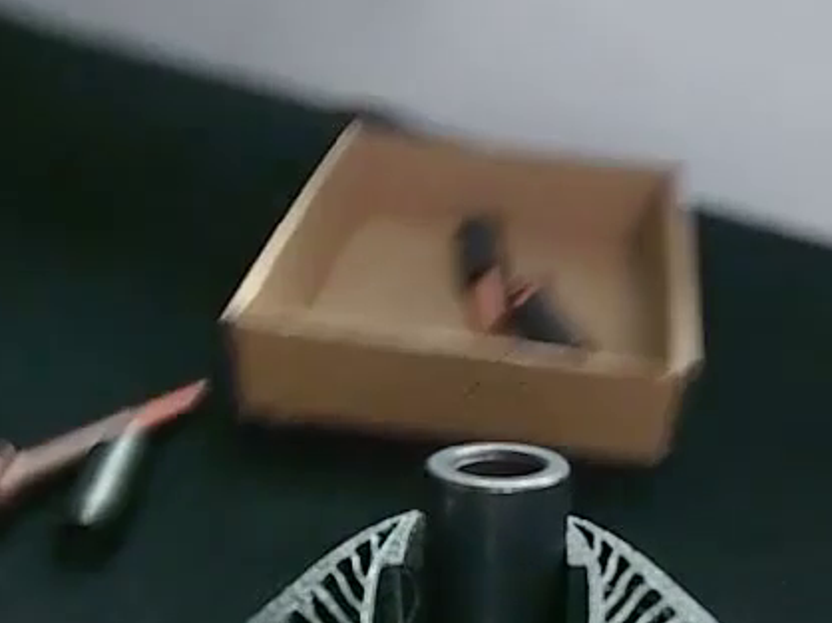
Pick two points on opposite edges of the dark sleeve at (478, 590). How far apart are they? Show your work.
Real span ≈ 2.0 cm
Edge pixels: (424, 588), (565, 595)
Span in pixels = √((565 - 424)² + (595 - 588)²) = 141 px
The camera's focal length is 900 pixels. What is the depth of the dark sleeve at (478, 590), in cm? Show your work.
Distance = focal length × real span / span in pixels = 900 × 2.0 / 141 = 12.8 cm
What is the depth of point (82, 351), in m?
0.331
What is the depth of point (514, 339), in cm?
35.1
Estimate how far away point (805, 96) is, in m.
0.427
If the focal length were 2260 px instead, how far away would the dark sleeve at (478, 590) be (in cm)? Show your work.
Distance = focal length × real span / span in pixels = 2260 × 2.0 / 141 = 32.1 cm
